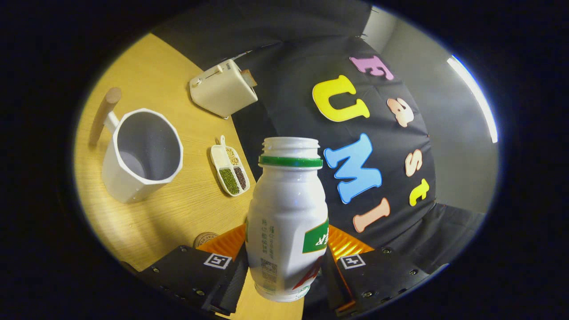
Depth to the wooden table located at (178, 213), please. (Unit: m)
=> About 0.164 m from the camera.
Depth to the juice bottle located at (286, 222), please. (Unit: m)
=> About 0.074 m from the camera.
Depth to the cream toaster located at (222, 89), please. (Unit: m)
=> About 0.347 m from the camera.
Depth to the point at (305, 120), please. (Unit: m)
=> About 0.748 m from the camera.
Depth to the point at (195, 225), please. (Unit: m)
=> About 0.180 m from the camera.
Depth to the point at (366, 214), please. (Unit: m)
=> About 0.753 m from the camera.
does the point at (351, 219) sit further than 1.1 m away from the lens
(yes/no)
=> no
